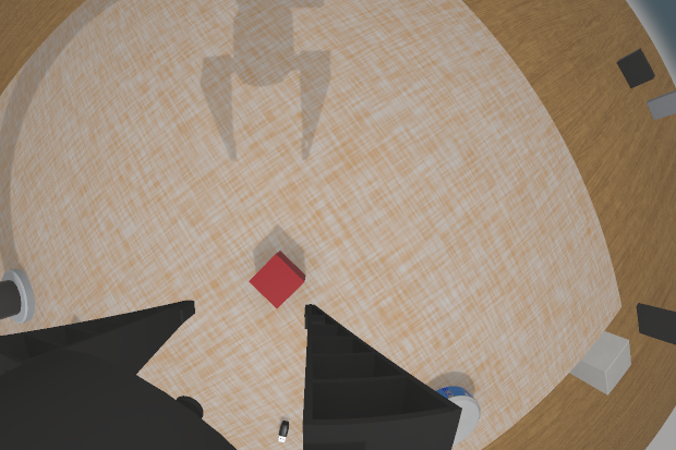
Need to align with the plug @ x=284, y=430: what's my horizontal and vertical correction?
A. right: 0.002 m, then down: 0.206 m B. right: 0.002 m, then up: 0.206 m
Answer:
A. right: 0.002 m, then down: 0.206 m
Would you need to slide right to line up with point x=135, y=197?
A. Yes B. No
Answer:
B. No
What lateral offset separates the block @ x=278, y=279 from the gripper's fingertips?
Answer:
right: 0.005 m
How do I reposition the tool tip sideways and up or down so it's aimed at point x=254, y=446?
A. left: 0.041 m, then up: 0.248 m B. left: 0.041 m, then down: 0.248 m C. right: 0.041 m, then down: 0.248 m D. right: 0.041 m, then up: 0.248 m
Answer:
B. left: 0.041 m, then down: 0.248 m
